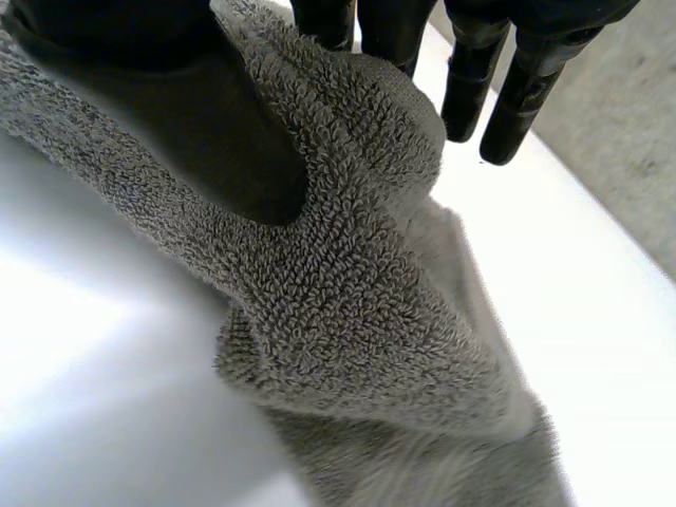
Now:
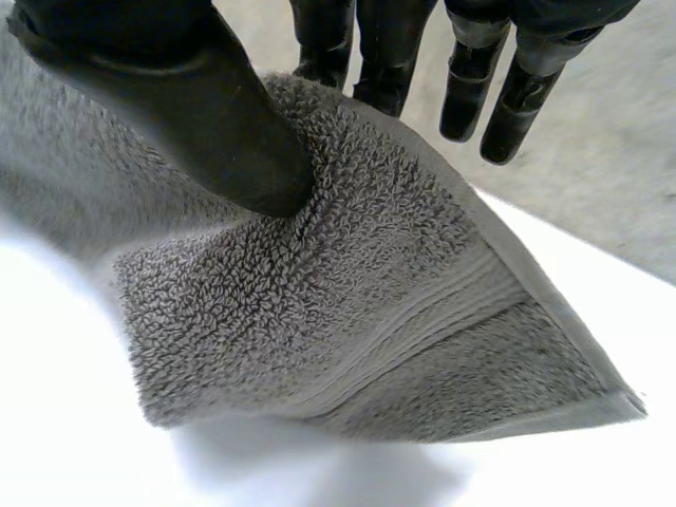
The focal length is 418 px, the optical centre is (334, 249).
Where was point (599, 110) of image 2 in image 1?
out of view
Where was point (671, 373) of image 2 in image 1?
out of view
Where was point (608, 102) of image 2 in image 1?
out of view
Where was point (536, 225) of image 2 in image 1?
[628, 246]
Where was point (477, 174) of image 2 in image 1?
[588, 168]
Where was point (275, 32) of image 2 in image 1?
out of view
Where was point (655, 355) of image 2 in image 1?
out of view
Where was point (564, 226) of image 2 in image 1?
[660, 260]
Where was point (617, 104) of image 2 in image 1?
out of view
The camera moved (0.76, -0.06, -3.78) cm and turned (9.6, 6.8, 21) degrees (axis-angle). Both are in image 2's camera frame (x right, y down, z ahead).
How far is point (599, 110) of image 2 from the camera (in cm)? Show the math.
In image 1: out of view, so can't triangulate
Depth by eye ≈ 57.9 cm
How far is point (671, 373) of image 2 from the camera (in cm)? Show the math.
In image 1: out of view, so can't triangulate
Depth by eye ≈ 41.3 cm
